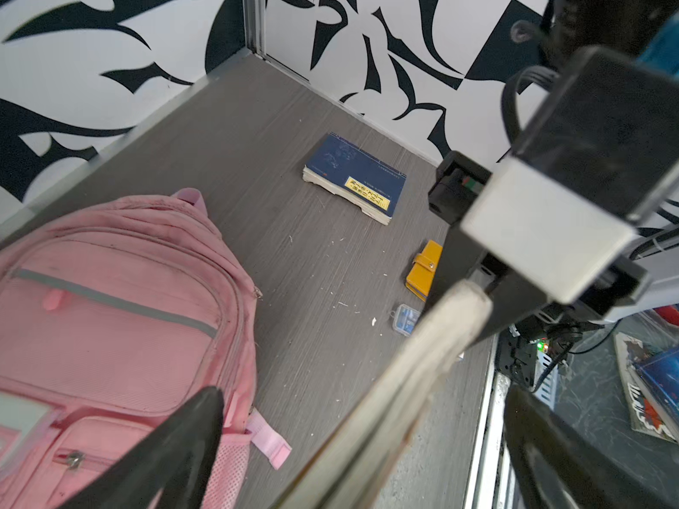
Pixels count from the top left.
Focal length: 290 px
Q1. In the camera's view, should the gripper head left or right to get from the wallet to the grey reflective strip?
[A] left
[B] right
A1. A

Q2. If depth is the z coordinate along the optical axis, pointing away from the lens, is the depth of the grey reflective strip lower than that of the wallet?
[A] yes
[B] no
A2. A

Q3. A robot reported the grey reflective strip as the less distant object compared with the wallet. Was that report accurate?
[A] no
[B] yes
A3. B

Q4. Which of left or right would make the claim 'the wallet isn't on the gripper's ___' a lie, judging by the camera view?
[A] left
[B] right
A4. B

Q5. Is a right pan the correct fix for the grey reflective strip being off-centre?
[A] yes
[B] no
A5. B

